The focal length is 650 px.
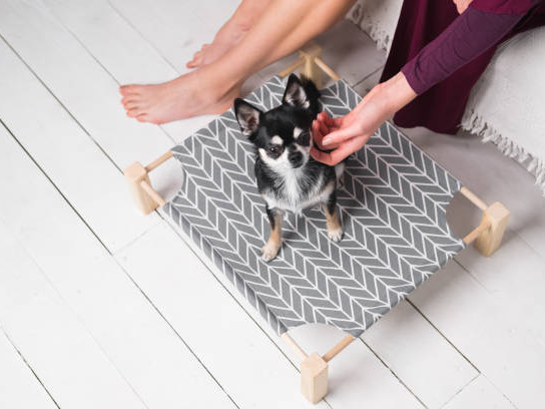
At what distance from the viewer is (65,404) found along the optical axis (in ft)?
5.28

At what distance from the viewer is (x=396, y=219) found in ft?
5.30

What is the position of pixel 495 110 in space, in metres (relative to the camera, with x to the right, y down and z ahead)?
(0.57, -0.24, 1.66)

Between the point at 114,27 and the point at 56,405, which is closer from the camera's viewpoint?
the point at 56,405

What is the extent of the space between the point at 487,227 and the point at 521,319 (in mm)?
267

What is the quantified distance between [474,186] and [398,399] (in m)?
0.64

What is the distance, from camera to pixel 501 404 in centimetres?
156

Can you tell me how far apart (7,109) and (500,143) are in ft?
4.83

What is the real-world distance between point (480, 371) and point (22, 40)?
172 centimetres

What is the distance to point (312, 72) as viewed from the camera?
75.7 inches

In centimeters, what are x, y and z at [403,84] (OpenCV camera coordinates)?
(28, -25, 138)

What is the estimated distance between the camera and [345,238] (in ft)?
5.27

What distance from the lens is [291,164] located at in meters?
1.38

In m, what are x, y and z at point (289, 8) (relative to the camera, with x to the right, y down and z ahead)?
(0.04, -0.51, 1.70)

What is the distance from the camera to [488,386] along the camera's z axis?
1.58 m

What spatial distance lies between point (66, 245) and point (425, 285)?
986mm

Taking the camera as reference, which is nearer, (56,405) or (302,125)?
(302,125)

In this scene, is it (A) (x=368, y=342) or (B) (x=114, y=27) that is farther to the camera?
(B) (x=114, y=27)

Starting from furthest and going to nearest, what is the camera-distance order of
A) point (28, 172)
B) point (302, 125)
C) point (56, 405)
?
point (28, 172)
point (56, 405)
point (302, 125)

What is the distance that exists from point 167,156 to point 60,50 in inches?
26.9

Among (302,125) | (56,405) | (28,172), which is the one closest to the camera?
(302,125)

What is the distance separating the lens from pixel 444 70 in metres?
1.32

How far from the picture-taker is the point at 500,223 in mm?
1587
